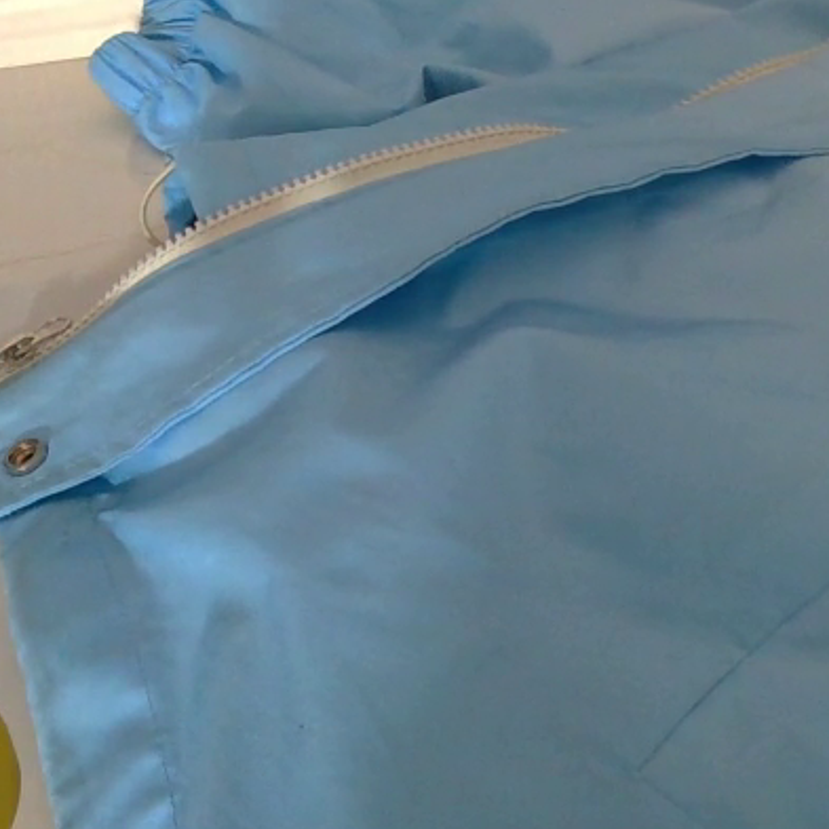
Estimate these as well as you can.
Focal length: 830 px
Looking at the image, is the fabric at pixel (x=541, y=564) situated on the gripper's left or right? Tell me briefly.
I'd say right.
The gripper tips — how far from the metal snap at pixel (x=22, y=454)? Tell me briefly.
The metal snap at pixel (x=22, y=454) is 161 millimetres away.
What's the approach-axis offset to the fabric at pixel (x=541, y=564) from the fingertips? Tell me briefly.
That'd be 83 millimetres.
